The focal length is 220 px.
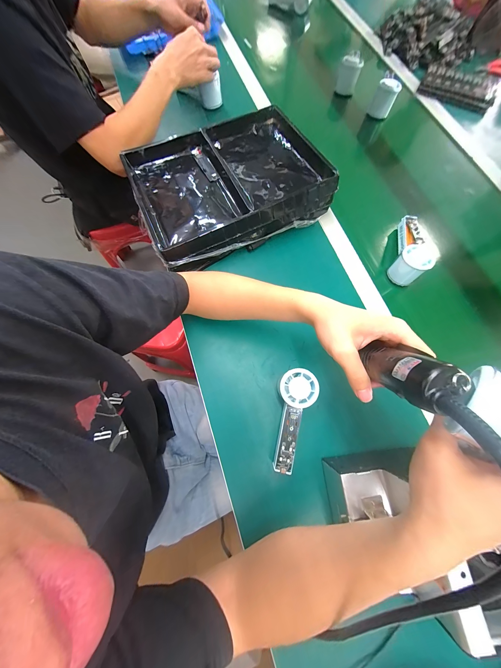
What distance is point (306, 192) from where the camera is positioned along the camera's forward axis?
41.4 centimetres

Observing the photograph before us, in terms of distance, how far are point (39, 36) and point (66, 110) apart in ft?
0.299

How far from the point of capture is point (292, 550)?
0.242 meters

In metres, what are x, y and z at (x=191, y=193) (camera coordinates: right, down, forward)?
(-0.124, -0.293, 0.459)

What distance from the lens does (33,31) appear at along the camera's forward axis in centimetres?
36.7

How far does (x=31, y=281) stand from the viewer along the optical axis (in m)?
0.178

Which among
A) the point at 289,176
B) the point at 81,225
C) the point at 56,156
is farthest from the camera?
the point at 81,225

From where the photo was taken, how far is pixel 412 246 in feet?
1.353

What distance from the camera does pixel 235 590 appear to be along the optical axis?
24.1 centimetres

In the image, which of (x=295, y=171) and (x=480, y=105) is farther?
(x=480, y=105)

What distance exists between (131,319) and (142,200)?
33.3cm

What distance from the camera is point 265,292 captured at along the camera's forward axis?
12.04 inches

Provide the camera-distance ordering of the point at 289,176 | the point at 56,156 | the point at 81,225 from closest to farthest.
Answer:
the point at 289,176 < the point at 56,156 < the point at 81,225

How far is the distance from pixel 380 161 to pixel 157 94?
3.932 ft

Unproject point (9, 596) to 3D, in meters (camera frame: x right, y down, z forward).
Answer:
(-0.057, 0.062, 0.051)

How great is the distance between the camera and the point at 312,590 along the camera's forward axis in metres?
0.212

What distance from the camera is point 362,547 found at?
20.5 cm

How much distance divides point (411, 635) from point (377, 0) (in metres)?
1.803

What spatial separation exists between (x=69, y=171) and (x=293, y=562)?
992mm

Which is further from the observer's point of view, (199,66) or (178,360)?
(178,360)

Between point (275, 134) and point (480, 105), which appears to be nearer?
point (275, 134)

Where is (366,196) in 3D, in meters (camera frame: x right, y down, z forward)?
(0.694, -0.823, 1.316)

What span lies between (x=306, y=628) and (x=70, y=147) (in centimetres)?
96.1
